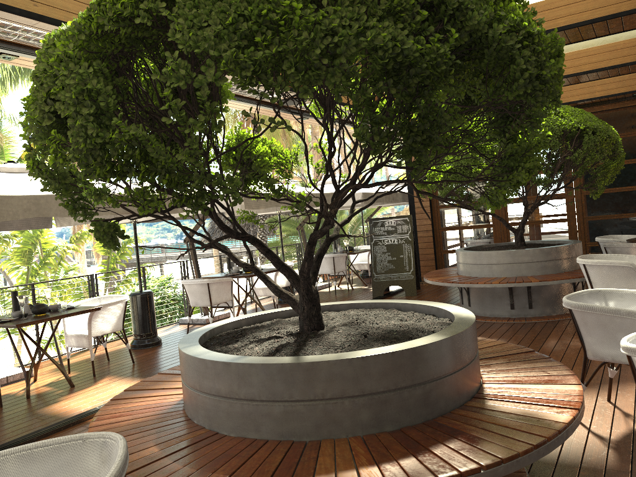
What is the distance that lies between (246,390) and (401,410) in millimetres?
664

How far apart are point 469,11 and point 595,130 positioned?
5.19 m

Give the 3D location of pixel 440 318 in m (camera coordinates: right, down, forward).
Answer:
(0.70, 0.52, 3.17)

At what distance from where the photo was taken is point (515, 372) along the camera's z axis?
293 centimetres

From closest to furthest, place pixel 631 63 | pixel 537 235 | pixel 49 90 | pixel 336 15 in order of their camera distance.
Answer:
pixel 336 15
pixel 49 90
pixel 631 63
pixel 537 235

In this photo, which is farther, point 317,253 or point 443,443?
point 317,253

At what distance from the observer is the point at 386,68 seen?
163cm

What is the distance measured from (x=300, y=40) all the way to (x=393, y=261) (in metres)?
8.22

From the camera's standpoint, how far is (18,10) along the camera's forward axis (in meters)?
3.62

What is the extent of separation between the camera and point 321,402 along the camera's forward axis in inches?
89.8

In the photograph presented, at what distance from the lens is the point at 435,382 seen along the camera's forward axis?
2.42 metres

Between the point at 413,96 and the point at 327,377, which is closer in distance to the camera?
the point at 413,96

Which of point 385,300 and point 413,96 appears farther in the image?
point 385,300

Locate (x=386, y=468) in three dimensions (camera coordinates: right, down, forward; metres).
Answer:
(0.24, 0.86, 1.96)

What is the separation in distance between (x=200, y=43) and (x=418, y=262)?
979 centimetres

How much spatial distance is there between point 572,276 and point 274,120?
5.58m

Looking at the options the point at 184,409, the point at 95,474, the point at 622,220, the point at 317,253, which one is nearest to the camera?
the point at 95,474

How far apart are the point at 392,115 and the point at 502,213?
30.0 ft

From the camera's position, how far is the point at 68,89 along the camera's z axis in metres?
1.86

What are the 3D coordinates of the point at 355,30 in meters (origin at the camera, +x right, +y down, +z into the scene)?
(0.11, -0.59, 1.64)

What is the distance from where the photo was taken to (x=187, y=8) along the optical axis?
1.77 metres

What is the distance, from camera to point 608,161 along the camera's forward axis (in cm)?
715

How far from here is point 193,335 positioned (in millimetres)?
3104
